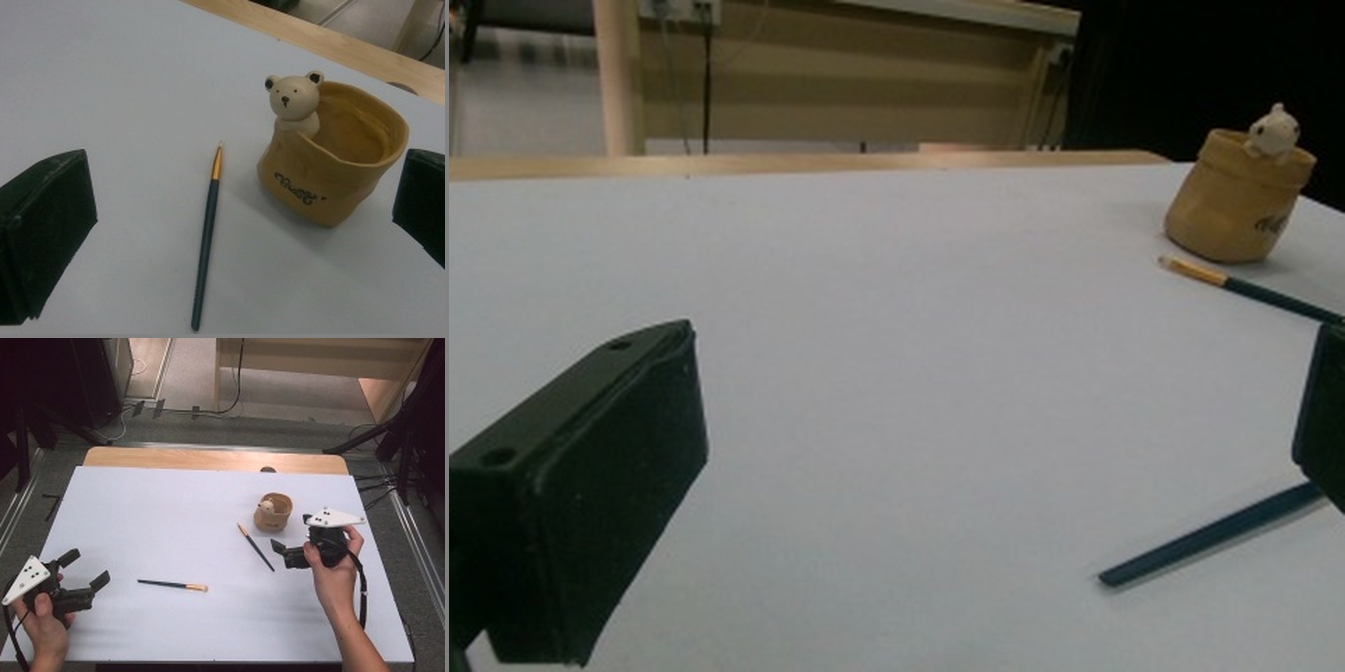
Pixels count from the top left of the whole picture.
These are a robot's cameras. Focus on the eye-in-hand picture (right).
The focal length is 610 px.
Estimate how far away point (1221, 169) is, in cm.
40.8
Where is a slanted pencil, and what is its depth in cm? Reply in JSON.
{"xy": [1264, 296], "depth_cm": 38.6}
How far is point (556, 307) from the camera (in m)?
0.248
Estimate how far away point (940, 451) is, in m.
0.219
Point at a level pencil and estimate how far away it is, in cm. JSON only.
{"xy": [1211, 537], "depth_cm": 20.2}
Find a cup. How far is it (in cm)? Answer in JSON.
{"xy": [1237, 196], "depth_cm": 40.5}
